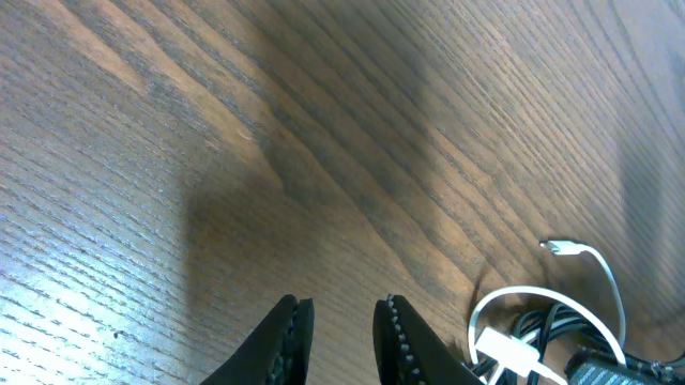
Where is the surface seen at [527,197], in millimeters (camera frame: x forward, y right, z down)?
(200, 105, 3)

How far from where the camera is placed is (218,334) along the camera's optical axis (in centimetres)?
13.4

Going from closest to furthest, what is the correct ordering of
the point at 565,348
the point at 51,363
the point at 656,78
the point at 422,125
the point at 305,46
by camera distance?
the point at 51,363, the point at 305,46, the point at 422,125, the point at 565,348, the point at 656,78

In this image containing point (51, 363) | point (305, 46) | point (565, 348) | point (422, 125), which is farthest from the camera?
point (565, 348)

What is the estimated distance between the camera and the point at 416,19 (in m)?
0.171

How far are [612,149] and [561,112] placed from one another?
2.17 inches

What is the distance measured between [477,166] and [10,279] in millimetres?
198

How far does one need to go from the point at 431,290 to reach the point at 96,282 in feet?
0.463

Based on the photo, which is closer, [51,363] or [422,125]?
[51,363]

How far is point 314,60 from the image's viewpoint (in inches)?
5.92

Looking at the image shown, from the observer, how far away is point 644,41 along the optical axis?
24.8 cm

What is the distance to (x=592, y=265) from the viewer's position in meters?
0.223

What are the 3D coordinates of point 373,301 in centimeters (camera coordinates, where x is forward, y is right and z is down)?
(16.1, 1.3, 5.0)

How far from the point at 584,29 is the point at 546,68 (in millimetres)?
48

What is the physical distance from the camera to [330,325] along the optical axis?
15.2cm

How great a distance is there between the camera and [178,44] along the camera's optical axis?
0.130 metres

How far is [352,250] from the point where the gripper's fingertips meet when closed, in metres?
0.062

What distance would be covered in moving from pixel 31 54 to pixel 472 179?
0.618ft

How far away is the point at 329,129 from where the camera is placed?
0.153 m

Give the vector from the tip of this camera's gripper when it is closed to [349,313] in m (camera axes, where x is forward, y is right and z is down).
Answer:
(0.061, 0.003, 0.021)

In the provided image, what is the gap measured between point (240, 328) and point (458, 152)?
133mm

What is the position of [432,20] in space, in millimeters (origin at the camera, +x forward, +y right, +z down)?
(176, 44, -87)

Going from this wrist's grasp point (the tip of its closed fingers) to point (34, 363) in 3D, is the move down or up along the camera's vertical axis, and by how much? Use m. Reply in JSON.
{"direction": "down", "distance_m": 0.022}

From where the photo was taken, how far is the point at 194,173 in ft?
0.431

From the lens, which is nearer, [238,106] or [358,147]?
[238,106]

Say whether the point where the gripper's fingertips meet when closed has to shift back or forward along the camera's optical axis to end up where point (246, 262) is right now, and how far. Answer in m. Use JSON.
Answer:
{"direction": "forward", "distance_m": 0.043}
